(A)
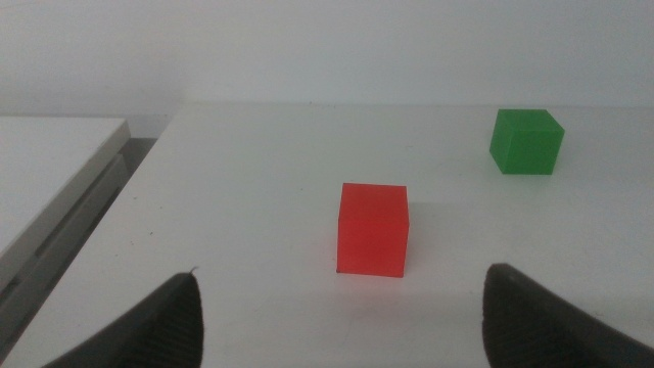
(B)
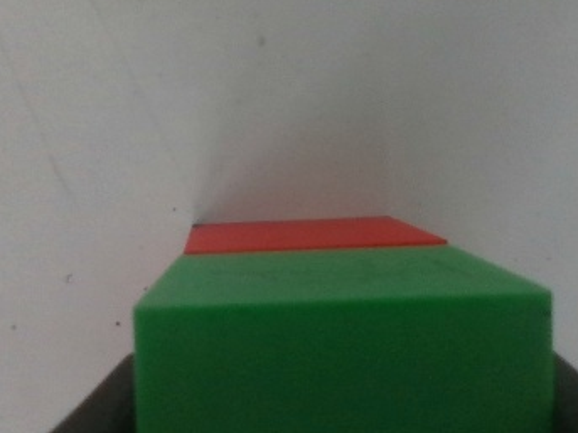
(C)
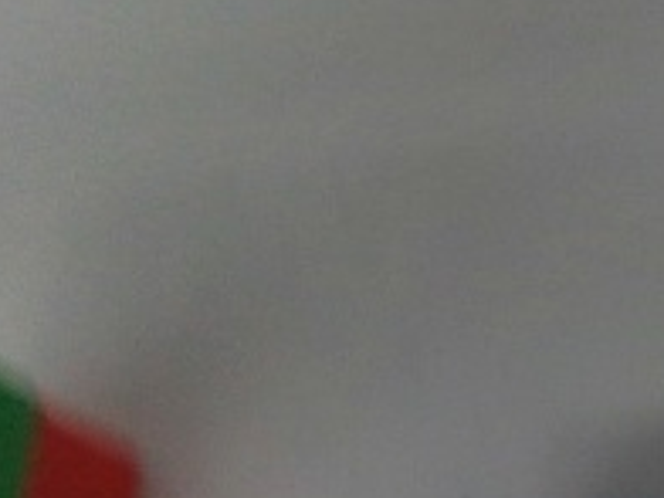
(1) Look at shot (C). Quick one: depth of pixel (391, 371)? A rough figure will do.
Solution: 44 centimetres, roughly.
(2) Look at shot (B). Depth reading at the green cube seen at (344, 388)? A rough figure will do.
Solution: Looks like 9 centimetres.
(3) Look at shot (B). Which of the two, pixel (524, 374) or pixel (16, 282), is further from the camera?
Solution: Pixel (16, 282), it's more distant.
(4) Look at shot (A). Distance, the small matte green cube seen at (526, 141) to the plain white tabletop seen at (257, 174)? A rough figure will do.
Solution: Roughly 27 centimetres in a straight line.
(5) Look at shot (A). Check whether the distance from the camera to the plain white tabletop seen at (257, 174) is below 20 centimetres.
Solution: no
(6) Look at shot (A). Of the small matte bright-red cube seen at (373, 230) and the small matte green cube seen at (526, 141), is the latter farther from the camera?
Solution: yes
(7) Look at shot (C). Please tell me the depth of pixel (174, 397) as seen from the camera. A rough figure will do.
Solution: I'd estimate 46 centimetres.
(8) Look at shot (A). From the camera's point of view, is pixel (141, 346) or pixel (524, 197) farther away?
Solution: I'd go with pixel (524, 197).
